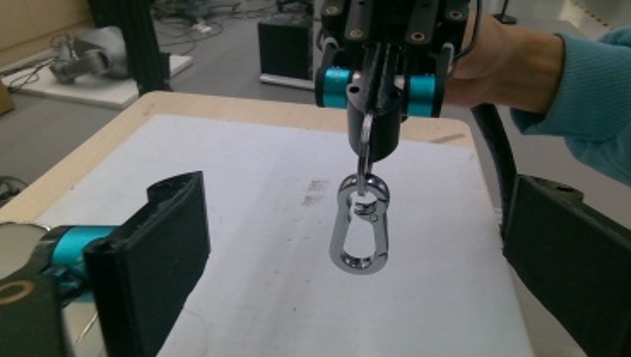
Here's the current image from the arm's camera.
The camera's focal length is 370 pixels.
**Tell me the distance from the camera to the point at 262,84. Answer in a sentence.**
The point at 262,84 appears at a camera distance of 6.9 ft.

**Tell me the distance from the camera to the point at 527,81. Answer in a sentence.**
The point at 527,81 appears at a camera distance of 0.8 ft.

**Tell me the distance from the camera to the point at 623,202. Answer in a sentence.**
The point at 623,202 appears at a camera distance of 4.7 ft.

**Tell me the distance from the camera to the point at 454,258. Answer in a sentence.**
The point at 454,258 appears at a camera distance of 1.2 ft.

